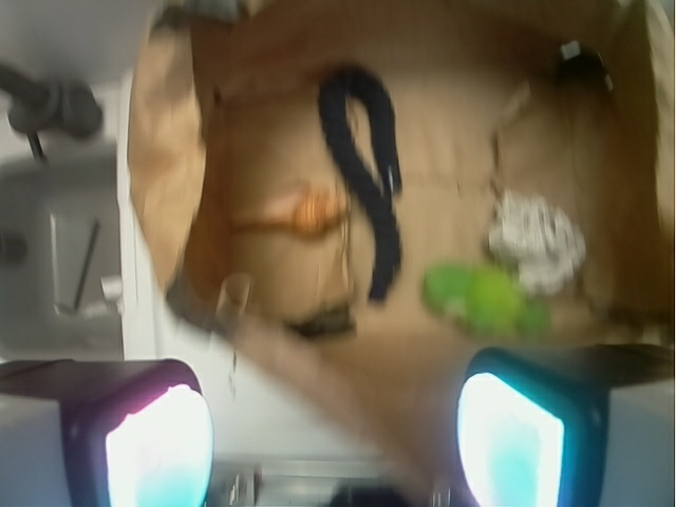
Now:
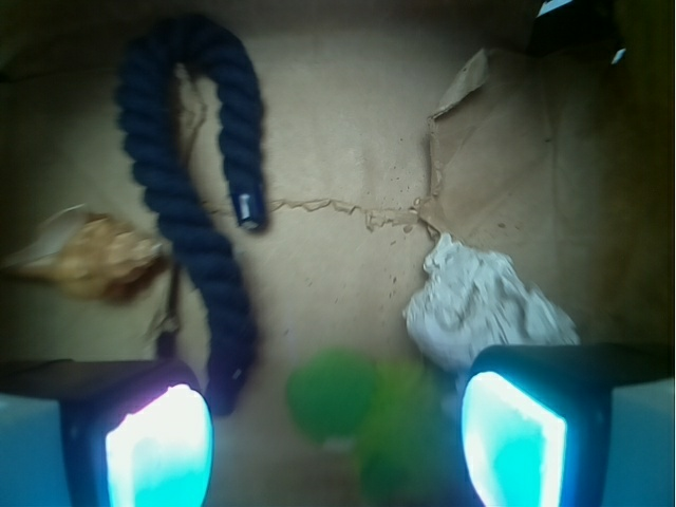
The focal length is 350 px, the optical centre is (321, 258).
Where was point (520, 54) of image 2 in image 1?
[549, 81]
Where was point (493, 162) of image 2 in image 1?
[534, 147]
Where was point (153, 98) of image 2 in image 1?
[340, 120]
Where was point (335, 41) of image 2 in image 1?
[436, 79]
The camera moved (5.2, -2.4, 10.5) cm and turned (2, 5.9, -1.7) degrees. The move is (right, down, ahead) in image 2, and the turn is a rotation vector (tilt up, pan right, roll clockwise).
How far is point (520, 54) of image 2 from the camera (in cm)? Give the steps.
Same point in image 1: (549, 81)
Lens distortion: too large to triangulate
Depth: about 13.1 cm
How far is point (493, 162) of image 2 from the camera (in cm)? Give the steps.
Same point in image 1: (534, 147)
Lens distortion: too large to triangulate
Depth: about 13.4 cm
